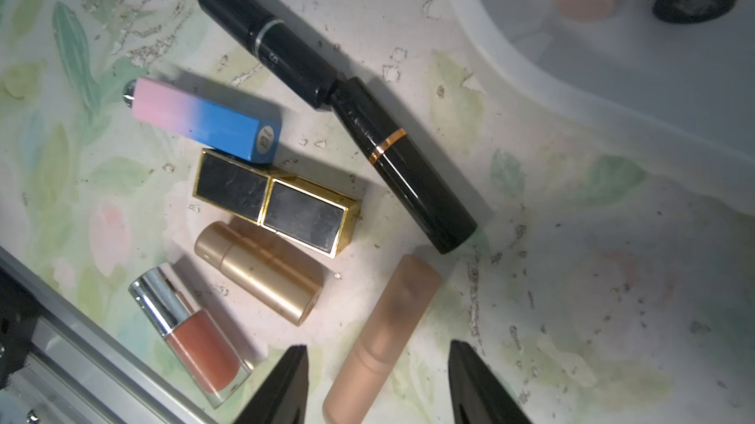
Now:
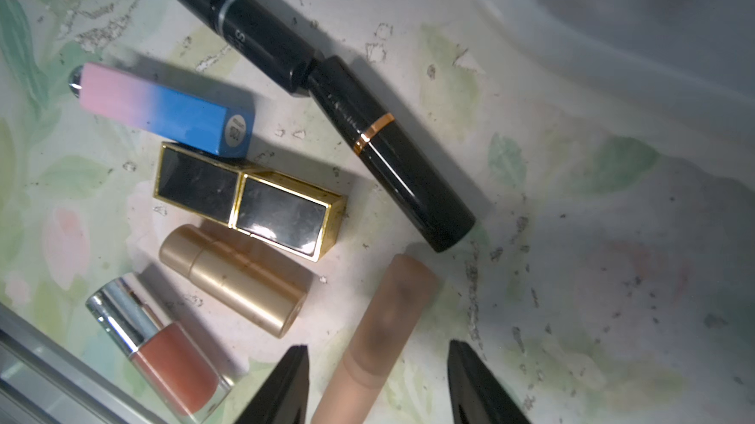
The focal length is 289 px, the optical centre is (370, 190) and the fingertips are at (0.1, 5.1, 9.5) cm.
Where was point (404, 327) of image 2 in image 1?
[409, 321]
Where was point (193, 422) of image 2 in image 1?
[217, 399]
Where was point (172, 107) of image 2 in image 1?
[211, 118]
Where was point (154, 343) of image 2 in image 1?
[185, 326]
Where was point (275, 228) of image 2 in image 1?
[298, 227]
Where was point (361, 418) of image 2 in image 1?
[369, 402]
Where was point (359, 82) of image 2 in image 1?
[375, 100]
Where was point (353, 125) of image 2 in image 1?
[369, 138]
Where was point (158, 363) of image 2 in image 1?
[189, 344]
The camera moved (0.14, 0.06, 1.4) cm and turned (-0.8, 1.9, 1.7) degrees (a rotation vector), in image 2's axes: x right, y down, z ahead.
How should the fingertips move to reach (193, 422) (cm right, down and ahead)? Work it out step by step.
Match in image 1: (217, 399)
Lens distortion: small
Corrected for the turn = (217, 399) rotated by (0.8, -1.9, -1.7) degrees = (212, 401)
Parallax in y = 401 − 422 = -21 px
Pixels from centre = 401 − 190 = 211 px
Depth = (focal length × move down − pixels from centre × move ahead) ÷ parallax = (289 × 0.06 − 211 × 1.4) ÷ (-21) = (17.34 − 295.4) ÷ (-21) = -278.06 ÷ (-21) = 13.2 cm
Right of the camera ≈ -8.1 cm
Down from the camera ≈ 9.9 cm
Offset = (right, down, depth) − fingertips = (-8.1, 9.9, 13.2) − (0.1, 5.1, 9.5) = (-8.2, 4.8, 3.7) cm
If I closed now, would that point be between the fingertips? no
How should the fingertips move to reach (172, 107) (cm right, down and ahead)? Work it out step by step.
Match in image 1: (211, 118)
Lens distortion: small
Corrected for the turn = (211, 118) rotated by (0.8, -1.9, -1.7) degrees = (195, 117)
Parallax in x = 195 − 172 = 23 px
Pixels from centre = 195 − 370 = -175 px
Depth = (focal length × move right − pixels from centre × move ahead) ÷ parallax = (289 × 0.14 − (-175) × 1.4) ÷ 23 = (40.46 − (-245)) ÷ 23 = 285.46 ÷ 23 = 12.4 cm
Right of the camera ≈ -8.5 cm
Down from the camera ≈ -3.3 cm
Offset = (right, down, depth) − fingertips = (-8.5, -3.3, 12.4) − (0.1, 5.1, 9.5) = (-8.6, -8.4, 2.9) cm
If I closed now, would that point be between the fingertips? no
